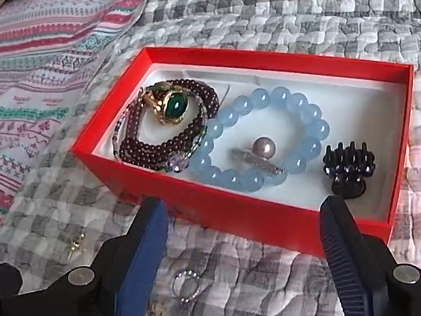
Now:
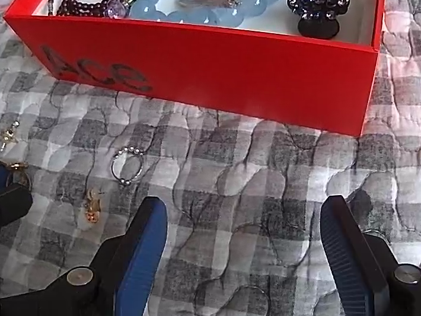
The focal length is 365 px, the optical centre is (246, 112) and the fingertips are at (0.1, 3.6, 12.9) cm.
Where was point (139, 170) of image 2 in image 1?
[196, 290]
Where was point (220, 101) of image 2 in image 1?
[265, 238]
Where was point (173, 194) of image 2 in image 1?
[225, 312]
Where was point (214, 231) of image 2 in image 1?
out of view
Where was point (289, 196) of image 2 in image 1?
out of view
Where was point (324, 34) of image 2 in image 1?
[353, 193]
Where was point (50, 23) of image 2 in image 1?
[116, 167]
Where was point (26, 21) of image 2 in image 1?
[93, 158]
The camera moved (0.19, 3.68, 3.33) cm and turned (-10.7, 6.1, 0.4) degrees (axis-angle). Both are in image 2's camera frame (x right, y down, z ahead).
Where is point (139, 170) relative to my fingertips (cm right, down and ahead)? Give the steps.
Same point in image 1: (196, 290)
Lens distortion: too large to triangulate
Depth ≈ 16.1 cm
Right of the camera ≈ -4.9 cm
Down from the camera ≈ 2.6 cm
Offset = (right, down, depth) - fingertips = (-4.9, 2.6, 16.1) - (0.1, 3.6, 12.9) = (-5.0, -1.0, 3.2) cm
Between the fingers? no
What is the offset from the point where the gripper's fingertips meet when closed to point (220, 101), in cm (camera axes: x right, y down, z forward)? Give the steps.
Same point in image 1: (265, 238)
Lens distortion: too large to triangulate
Depth ≈ 16.3 cm
Right of the camera = (x - centre x) · depth / focal length = (220 - 246) · 16.3 / 365 = -1.2 cm
Down from the camera = (y - centre y) · depth / focal length = (101 - 112) · 16.3 / 365 = -0.5 cm
Offset = (right, down, depth) - fingertips = (-1.2, -0.5, 16.3) - (0.1, 3.6, 12.9) = (-1.3, -4.1, 3.4) cm
Between the fingers? no
